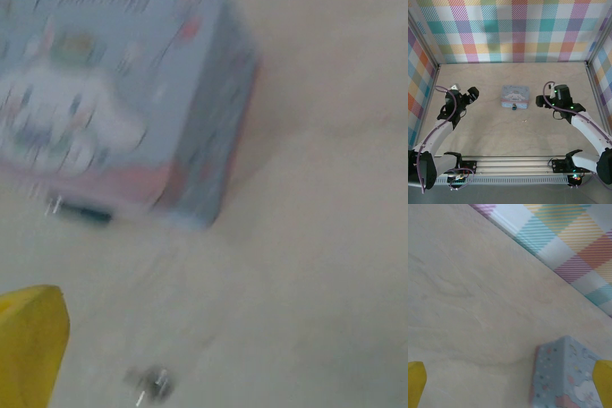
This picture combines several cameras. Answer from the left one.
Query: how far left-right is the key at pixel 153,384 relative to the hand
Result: Left by 2.3in.
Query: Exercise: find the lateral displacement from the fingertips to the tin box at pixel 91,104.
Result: Left by 3.5in.
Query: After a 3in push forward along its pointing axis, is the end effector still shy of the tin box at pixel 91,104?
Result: Yes.
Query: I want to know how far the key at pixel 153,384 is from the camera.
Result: Around 9.8in.
